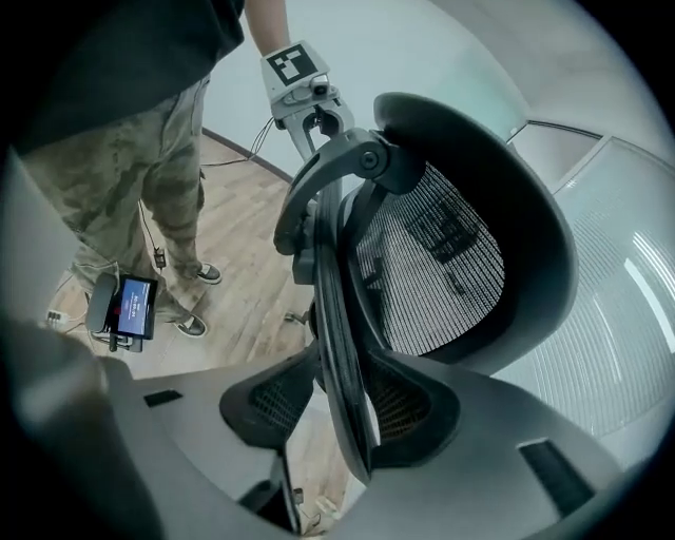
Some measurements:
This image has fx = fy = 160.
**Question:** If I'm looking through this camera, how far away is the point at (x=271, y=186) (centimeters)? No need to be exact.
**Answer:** Approx. 156 centimeters.

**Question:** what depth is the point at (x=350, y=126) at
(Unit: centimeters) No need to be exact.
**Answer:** Approx. 20 centimeters.

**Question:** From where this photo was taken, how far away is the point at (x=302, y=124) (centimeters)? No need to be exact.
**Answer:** Approx. 18 centimeters.

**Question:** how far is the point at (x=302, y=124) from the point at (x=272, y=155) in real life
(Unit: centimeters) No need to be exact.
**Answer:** Approx. 196 centimeters.

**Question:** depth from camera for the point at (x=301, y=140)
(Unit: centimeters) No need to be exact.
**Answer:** Approx. 20 centimeters.

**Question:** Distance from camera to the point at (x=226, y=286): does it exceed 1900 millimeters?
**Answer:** No.

